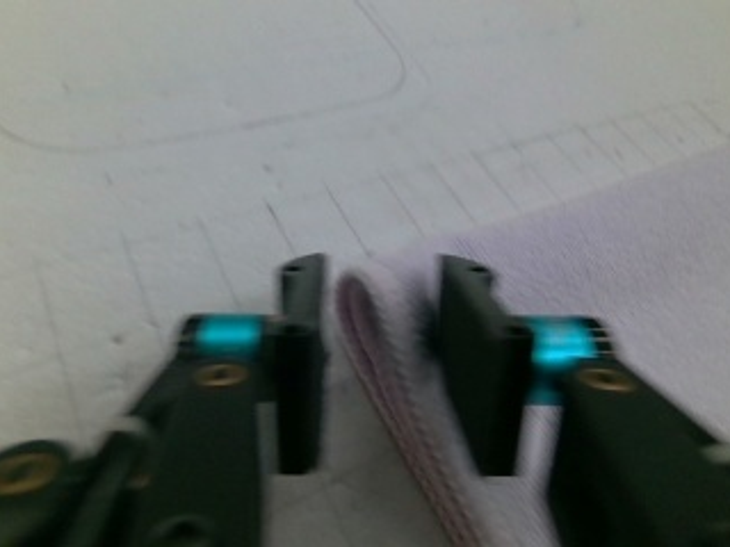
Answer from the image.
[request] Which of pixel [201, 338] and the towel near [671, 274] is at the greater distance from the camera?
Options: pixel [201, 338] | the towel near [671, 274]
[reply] the towel near [671, 274]
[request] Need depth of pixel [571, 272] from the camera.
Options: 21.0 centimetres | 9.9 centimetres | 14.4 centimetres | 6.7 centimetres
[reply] 14.4 centimetres
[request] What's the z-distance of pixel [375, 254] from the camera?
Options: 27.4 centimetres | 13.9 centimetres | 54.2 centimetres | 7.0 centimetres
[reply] 13.9 centimetres
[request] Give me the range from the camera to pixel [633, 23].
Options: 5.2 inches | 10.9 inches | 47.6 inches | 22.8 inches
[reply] 10.9 inches
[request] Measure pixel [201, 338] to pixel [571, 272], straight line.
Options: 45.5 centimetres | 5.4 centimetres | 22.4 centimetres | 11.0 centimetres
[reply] 11.0 centimetres
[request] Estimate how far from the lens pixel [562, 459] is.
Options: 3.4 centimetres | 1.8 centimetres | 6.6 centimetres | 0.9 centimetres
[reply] 6.6 centimetres
